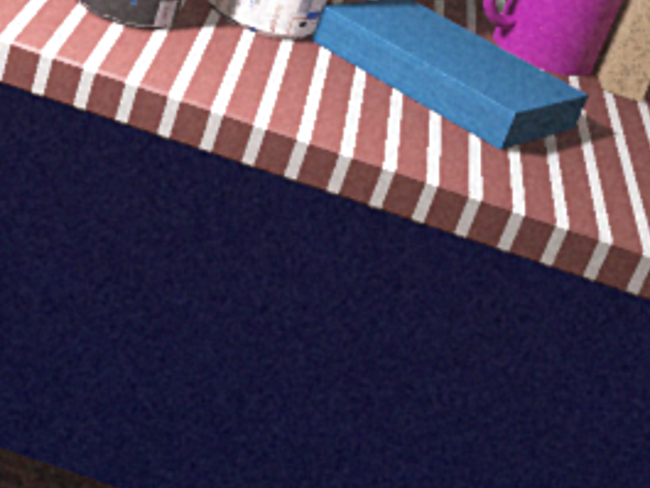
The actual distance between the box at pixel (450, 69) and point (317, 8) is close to 11 cm.
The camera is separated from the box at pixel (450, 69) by 106 cm.
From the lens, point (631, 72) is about 121 cm away.
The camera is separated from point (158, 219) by 187 cm.
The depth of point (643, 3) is 118 cm.
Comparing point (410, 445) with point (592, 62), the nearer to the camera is point (592, 62).
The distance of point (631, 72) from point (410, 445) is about 87 cm.
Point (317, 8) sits 109 cm from the camera.
